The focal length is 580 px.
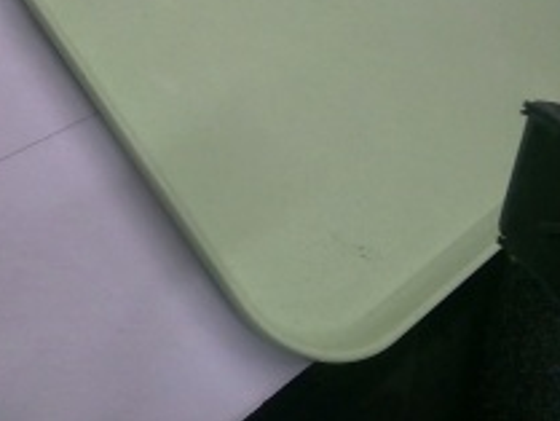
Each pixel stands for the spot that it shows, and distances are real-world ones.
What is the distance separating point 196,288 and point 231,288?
13 mm

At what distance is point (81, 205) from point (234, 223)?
50 mm

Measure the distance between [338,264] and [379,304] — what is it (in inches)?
0.71

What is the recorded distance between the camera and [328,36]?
0.24 meters

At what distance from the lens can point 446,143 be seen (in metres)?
0.24

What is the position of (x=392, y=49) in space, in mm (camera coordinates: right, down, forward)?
(46, -67, 247)

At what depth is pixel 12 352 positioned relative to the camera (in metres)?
0.15

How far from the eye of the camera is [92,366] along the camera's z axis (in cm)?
16.2

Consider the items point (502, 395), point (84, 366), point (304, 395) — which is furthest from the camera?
point (502, 395)

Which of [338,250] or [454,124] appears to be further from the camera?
[454,124]

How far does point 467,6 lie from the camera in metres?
0.27

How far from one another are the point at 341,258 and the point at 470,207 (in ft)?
0.19

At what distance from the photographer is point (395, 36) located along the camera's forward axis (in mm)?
250

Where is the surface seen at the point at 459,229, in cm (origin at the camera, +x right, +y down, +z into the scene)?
(6.4, 0.6, 22.4)

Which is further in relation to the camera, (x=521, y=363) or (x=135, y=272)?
(x=521, y=363)

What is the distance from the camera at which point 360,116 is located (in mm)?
227

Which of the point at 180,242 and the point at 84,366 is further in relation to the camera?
the point at 180,242

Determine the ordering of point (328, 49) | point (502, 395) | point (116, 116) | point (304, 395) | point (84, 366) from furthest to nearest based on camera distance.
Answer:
point (502, 395)
point (328, 49)
point (304, 395)
point (116, 116)
point (84, 366)

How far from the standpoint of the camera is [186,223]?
0.18 metres

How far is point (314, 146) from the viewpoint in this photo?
21.5 cm

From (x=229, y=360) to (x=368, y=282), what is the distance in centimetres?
5.5

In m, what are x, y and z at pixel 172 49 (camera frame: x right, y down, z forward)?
(-0.039, -0.059, 0.208)

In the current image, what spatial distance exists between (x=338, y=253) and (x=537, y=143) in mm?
118
